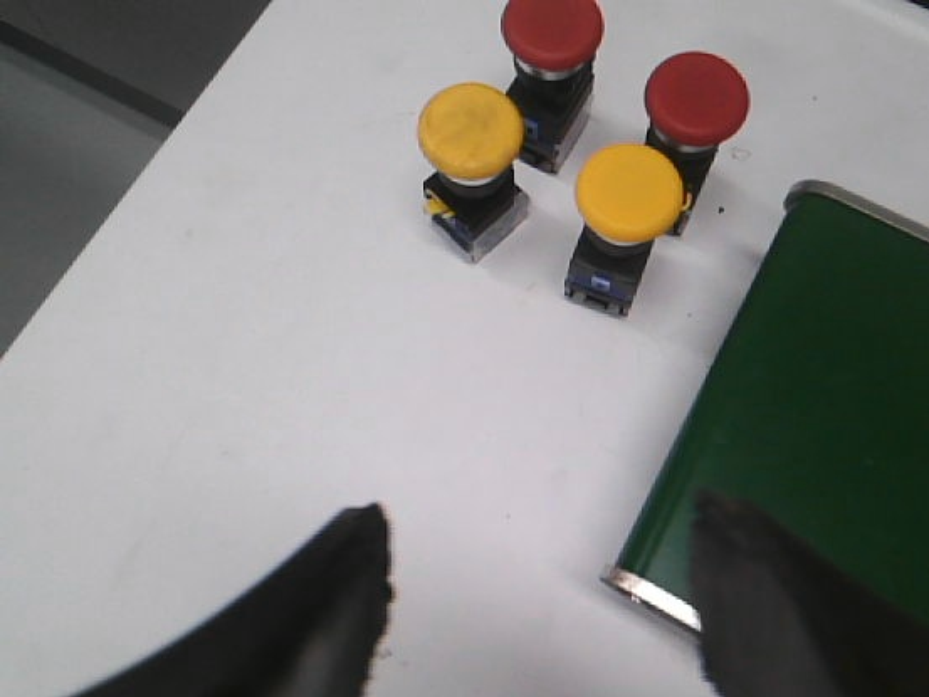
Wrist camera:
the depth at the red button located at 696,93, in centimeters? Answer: 30.2 cm
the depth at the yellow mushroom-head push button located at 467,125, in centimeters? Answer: 29.7 cm
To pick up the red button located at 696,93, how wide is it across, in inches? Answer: 1.5 in
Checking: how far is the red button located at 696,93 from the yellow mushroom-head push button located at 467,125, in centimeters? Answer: 8.4 cm
